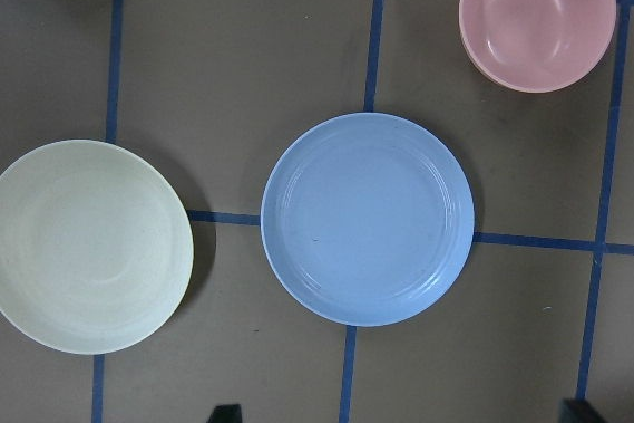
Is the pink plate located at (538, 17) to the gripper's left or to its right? For the pink plate, it's right.
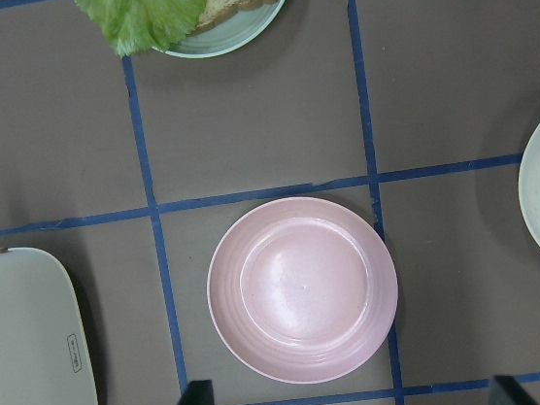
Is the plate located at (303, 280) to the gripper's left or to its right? For the plate located at (303, 280), it's left.
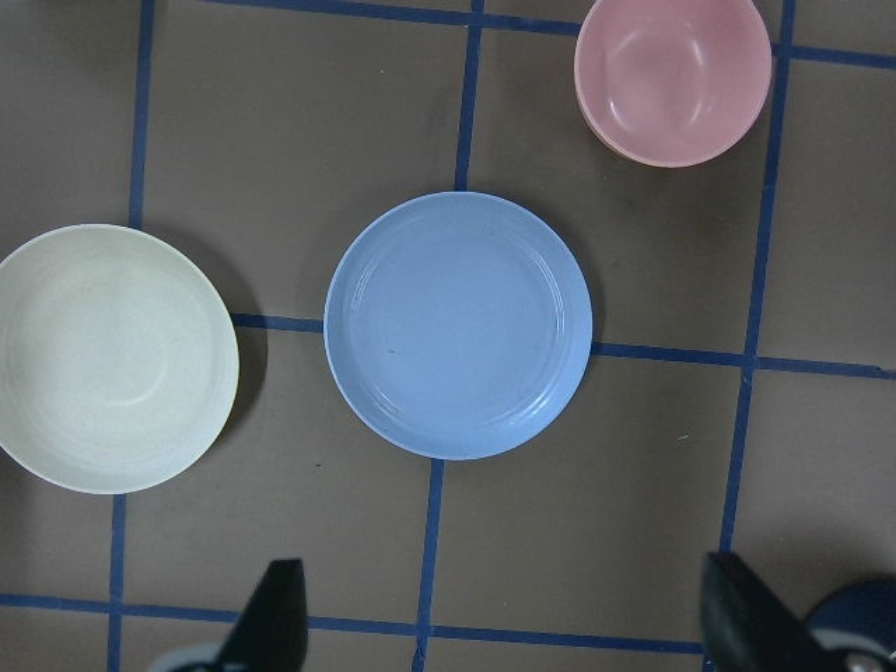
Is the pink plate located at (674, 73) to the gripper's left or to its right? For the pink plate located at (674, 73), it's right.
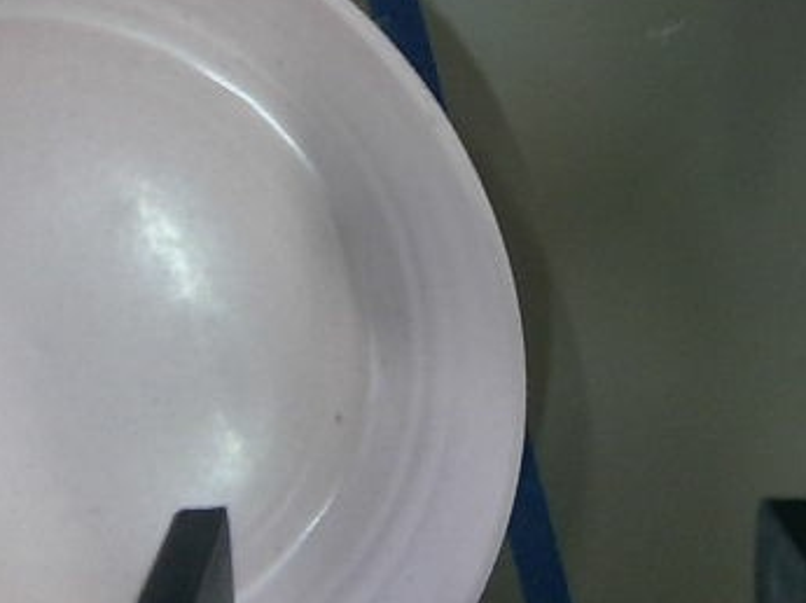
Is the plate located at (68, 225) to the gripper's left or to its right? For the plate, it's left.
